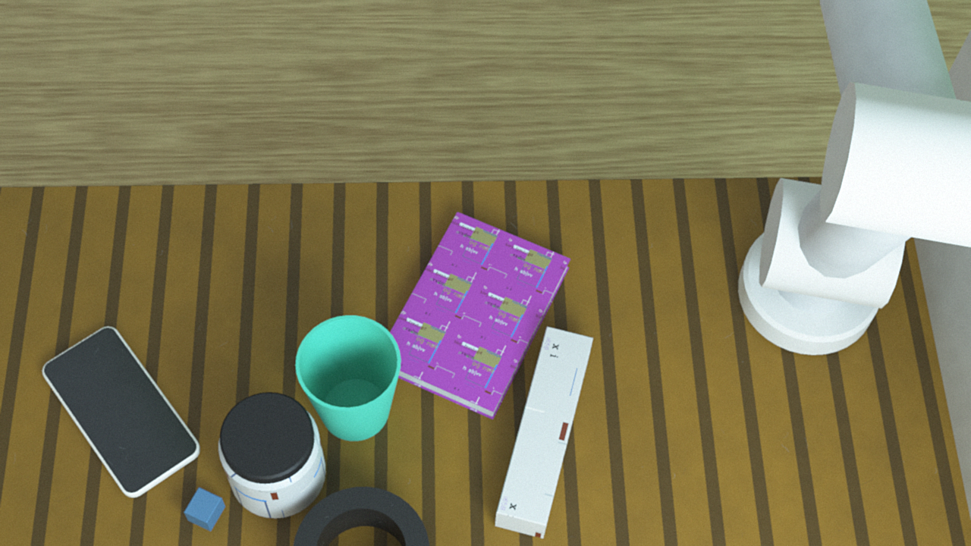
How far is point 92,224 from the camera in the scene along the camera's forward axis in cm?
137.8

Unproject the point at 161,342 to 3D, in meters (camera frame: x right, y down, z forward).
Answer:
(-0.304, 0.065, 1.319)

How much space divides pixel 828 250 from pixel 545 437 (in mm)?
294

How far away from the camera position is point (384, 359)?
1248mm

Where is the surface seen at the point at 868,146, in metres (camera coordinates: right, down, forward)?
(0.256, -0.084, 0.940)

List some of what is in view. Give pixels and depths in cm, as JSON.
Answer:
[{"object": "jar", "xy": [271, 455], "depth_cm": 116.5}, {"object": "box", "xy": [544, 433], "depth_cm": 124.4}]

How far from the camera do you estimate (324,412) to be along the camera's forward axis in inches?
47.52

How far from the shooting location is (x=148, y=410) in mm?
1277

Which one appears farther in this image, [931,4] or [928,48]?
[931,4]

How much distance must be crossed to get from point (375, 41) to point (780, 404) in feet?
4.18

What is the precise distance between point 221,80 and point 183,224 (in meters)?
1.00

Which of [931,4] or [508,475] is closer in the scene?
[508,475]

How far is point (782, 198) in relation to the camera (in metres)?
1.24

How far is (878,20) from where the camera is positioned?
1.03m

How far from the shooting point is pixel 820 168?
2275 mm

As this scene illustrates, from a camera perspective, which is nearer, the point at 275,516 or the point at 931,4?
the point at 275,516

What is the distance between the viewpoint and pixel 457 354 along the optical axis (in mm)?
1300

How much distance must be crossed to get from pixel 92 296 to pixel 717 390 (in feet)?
1.96
